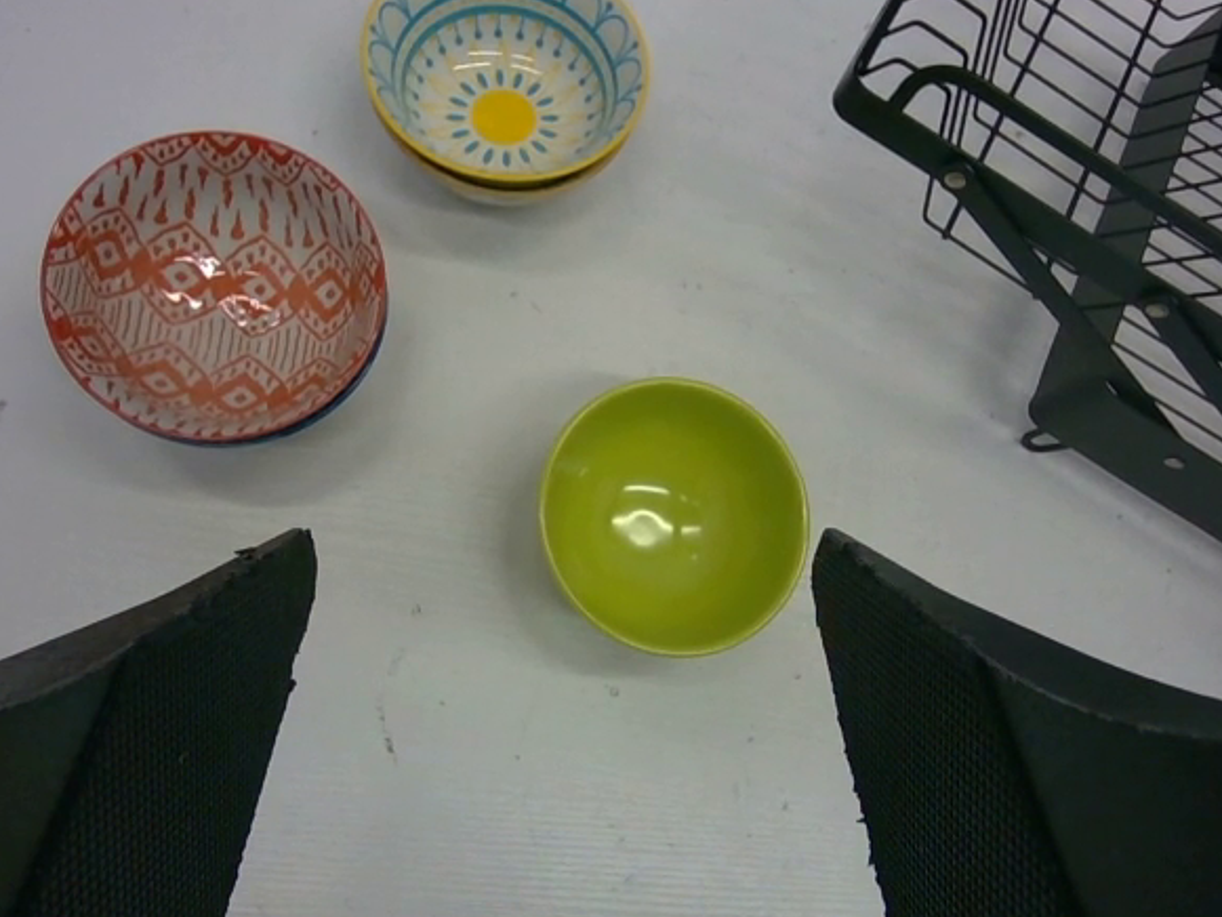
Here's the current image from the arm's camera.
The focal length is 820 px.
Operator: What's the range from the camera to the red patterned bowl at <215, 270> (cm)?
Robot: 34.1 centimetres
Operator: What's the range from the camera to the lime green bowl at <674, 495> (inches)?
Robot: 14.5 inches
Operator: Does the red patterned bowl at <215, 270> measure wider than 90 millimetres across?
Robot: yes
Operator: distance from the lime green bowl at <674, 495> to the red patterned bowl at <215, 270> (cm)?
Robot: 21.8 centimetres
